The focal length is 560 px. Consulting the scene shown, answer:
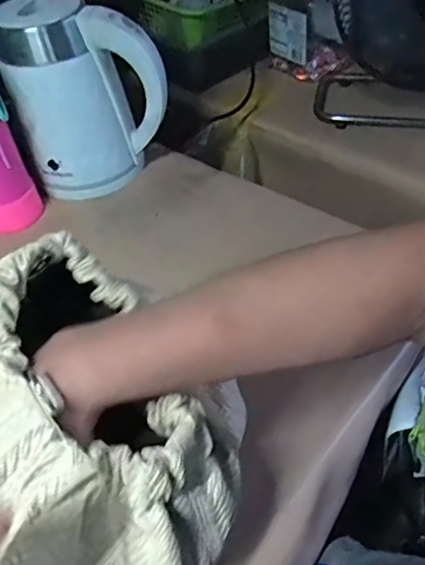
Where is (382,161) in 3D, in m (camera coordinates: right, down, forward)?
(0.244, -0.174, 0.785)

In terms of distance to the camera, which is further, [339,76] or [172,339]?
[339,76]

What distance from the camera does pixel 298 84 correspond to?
0.980 m

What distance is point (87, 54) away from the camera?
2.205 ft

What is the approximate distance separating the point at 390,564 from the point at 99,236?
1.587ft

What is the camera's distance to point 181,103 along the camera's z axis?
935 mm

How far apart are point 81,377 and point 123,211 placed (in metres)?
0.499

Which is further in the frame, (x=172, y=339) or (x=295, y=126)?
(x=295, y=126)

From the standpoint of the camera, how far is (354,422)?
1.640ft

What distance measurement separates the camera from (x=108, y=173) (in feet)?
2.516

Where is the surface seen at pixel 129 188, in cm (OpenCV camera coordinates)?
(-11.3, -13.0, 79.2)

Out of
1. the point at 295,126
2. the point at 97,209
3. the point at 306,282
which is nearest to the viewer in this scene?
the point at 306,282

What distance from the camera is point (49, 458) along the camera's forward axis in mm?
262

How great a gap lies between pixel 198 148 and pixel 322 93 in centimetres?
22.2

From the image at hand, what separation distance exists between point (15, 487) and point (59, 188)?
1.823 feet

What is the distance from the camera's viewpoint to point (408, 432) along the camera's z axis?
0.555 meters

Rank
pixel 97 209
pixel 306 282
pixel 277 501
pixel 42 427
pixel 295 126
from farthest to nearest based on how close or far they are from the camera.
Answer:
pixel 295 126 → pixel 97 209 → pixel 277 501 → pixel 306 282 → pixel 42 427

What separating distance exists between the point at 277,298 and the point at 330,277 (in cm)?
3.1

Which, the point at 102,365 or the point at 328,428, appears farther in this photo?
the point at 328,428

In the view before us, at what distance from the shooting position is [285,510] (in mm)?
474

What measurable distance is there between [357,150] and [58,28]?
0.425 meters

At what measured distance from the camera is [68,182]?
756mm

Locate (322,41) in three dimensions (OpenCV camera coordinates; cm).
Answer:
(19.8, -42.9, 99.5)
